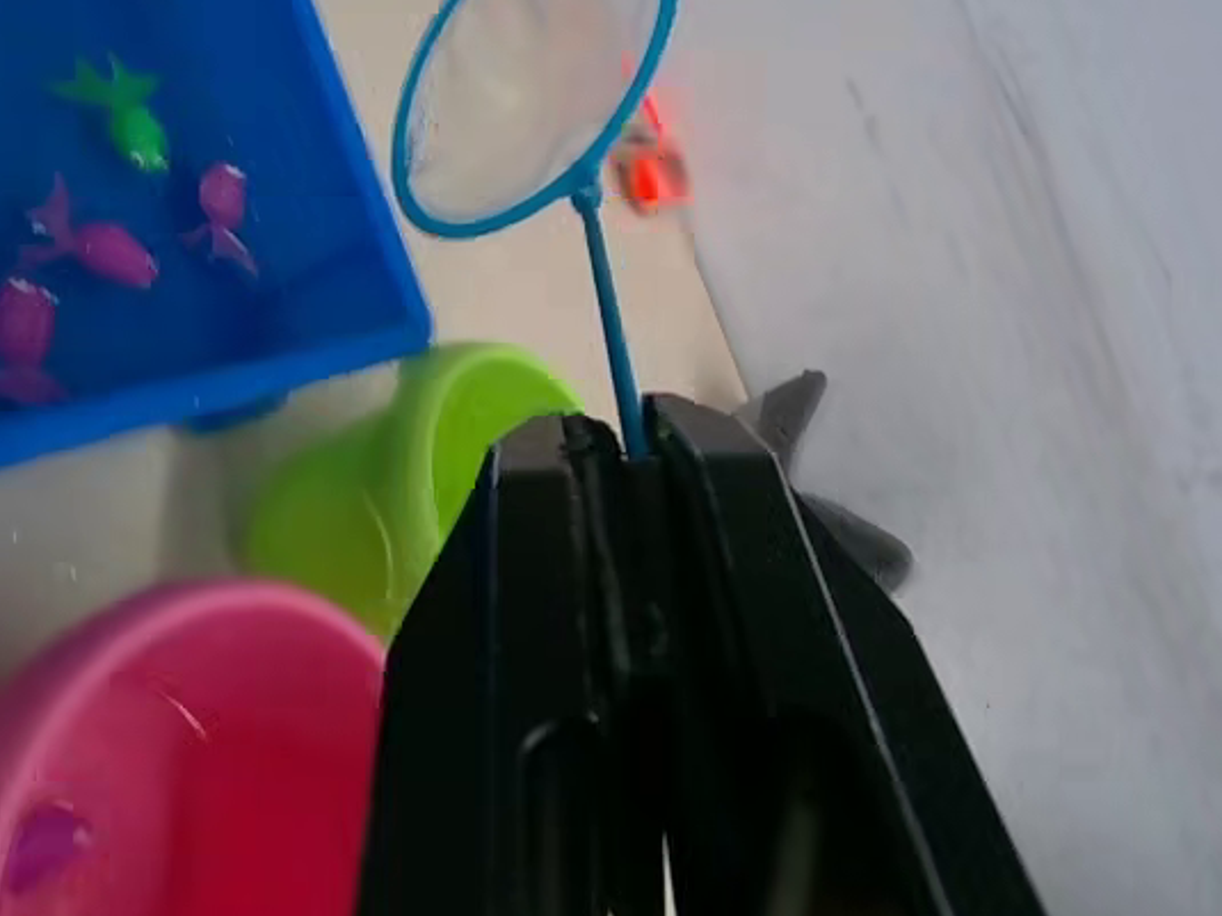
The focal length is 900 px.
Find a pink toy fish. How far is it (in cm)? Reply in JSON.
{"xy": [220, 190], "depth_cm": 29.9}
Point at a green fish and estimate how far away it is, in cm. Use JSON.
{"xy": [133, 129], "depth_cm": 28.6}
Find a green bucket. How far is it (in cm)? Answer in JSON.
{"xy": [389, 492], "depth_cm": 24.5}
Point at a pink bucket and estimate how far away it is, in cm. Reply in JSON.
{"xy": [170, 773], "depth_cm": 21.8}
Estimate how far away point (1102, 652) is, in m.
0.65
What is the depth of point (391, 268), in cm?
28.3
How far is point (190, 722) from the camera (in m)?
0.22
